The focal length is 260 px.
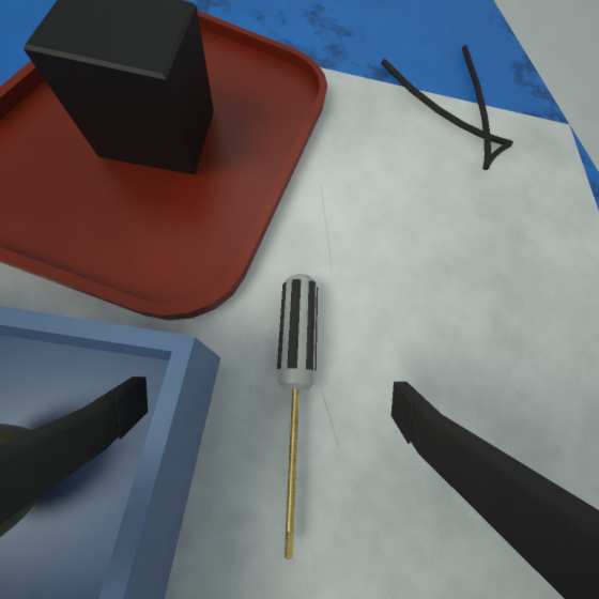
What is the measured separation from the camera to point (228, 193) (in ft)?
0.600

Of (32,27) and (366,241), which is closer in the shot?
(366,241)

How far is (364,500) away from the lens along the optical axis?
13.8 centimetres

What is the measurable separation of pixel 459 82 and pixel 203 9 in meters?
0.257

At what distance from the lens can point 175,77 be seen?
0.136 m

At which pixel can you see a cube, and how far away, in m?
(129, 77), 0.127 m

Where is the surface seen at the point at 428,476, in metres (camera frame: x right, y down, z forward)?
(0.071, 0.098, 0.146)

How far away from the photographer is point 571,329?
0.624 ft

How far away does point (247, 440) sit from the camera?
13.9 centimetres

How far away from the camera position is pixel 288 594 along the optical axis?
0.400 feet

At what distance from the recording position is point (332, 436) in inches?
5.73

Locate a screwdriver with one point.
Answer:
(296,368)

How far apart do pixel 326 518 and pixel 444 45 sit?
0.437 m

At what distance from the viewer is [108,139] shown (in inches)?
6.37

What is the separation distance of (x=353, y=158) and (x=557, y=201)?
0.606 feet

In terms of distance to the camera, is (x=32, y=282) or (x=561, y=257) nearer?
(x=32, y=282)

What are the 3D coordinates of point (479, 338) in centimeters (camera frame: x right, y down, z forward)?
(12.1, 2.6, 17.8)

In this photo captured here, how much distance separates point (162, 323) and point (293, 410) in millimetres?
89

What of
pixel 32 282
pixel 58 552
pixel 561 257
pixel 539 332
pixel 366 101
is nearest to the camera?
pixel 58 552

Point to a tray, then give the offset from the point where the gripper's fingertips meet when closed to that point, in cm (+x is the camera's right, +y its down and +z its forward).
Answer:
(152,206), offset (-8.3, -10.2, 5.7)
